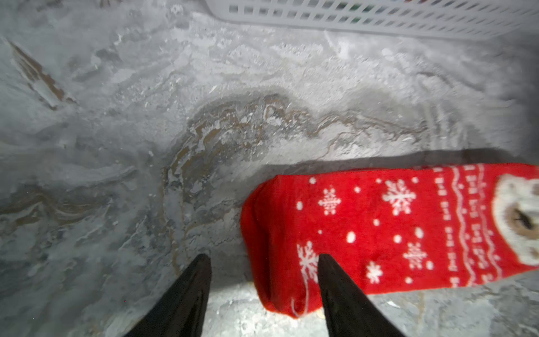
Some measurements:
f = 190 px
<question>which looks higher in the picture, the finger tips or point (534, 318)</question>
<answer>In the picture, the finger tips appear higher than point (534, 318).</answer>
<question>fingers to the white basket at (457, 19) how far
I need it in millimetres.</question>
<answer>roughly 230 mm</answer>
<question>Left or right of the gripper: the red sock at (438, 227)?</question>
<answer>Going by the photo, right.</answer>
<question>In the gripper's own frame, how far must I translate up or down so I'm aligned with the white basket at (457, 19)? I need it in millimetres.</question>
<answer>The gripper should go 115 mm up.</answer>
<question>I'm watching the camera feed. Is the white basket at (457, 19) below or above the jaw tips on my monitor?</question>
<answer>The white basket at (457, 19) appears above the jaw tips in the frame.</answer>
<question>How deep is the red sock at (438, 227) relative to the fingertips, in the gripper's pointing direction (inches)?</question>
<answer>The red sock at (438, 227): 1.5 in.</answer>
